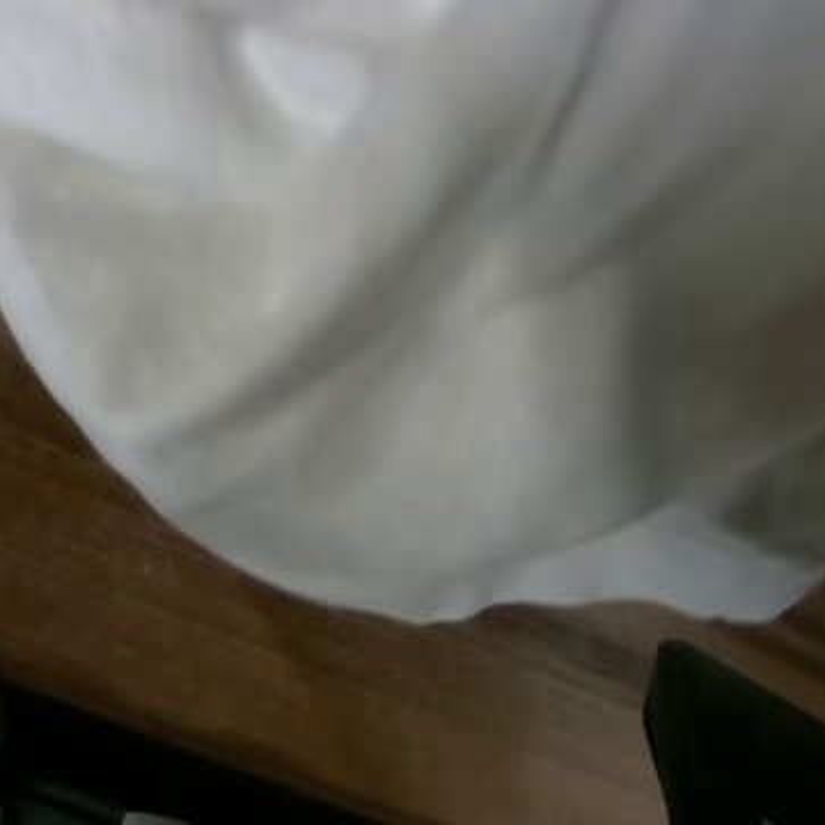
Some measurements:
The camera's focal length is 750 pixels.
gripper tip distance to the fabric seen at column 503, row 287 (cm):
5.7
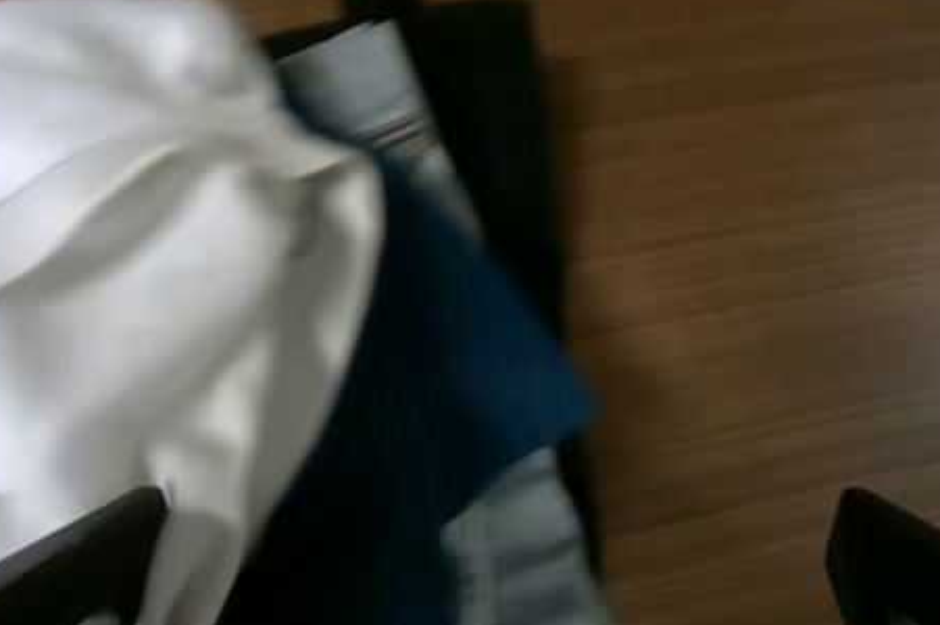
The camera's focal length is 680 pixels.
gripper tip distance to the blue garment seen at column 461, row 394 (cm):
6.4
